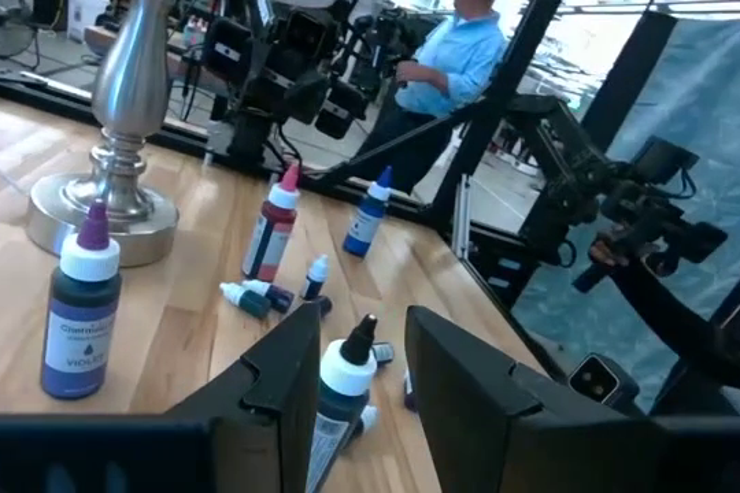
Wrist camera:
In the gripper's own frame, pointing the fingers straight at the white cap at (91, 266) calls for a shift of 134 millimeters left and 30 millimeters down.
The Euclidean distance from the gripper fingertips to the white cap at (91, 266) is 178 millimeters.
